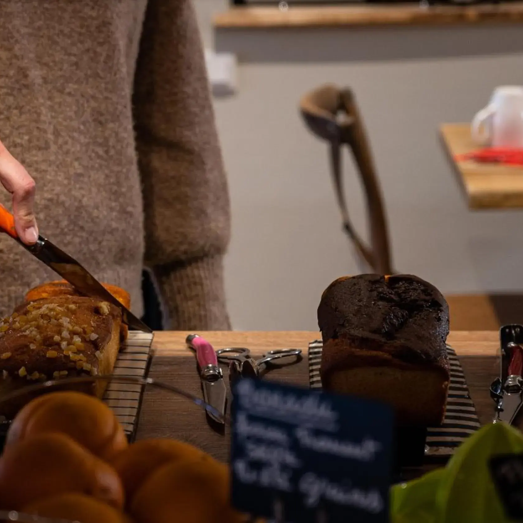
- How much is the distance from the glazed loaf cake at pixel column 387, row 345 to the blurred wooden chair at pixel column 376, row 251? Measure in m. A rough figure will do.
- It's about 1.2 metres.
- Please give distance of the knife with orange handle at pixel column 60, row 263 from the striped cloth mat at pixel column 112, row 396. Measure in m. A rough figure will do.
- Just about 0.2 metres.
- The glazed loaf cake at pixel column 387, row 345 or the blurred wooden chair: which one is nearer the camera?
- Going with the glazed loaf cake.
